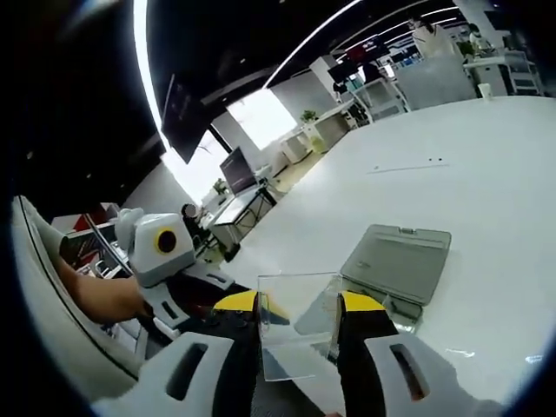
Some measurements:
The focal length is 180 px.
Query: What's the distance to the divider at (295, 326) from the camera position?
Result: 9.2 centimeters
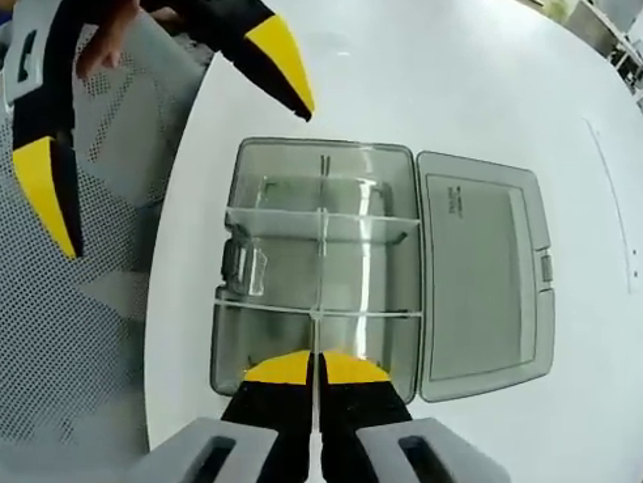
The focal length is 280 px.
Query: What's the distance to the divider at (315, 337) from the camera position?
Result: 18.2 centimeters
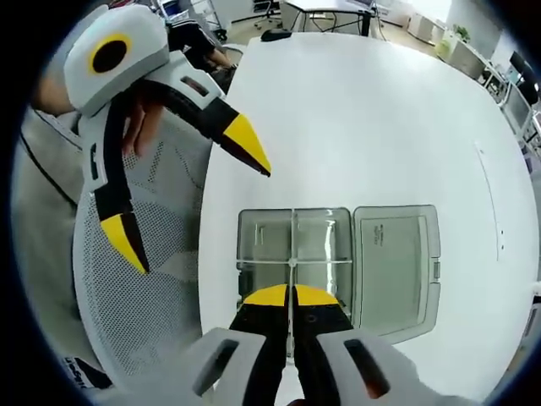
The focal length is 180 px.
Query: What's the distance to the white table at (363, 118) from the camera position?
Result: 25.5 centimeters
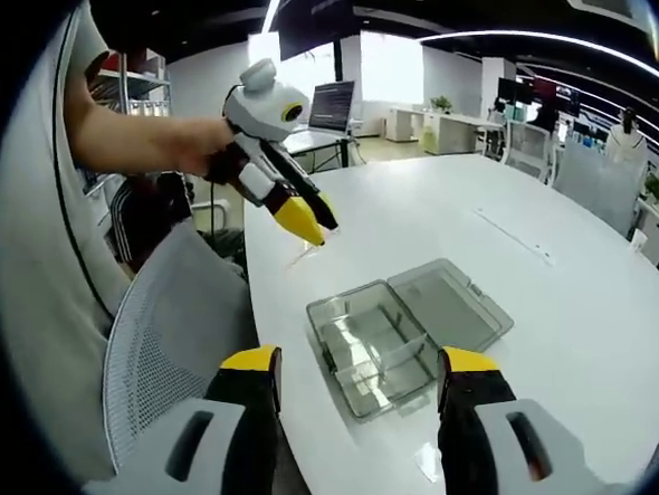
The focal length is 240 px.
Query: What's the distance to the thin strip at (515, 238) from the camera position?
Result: 43.3 centimeters
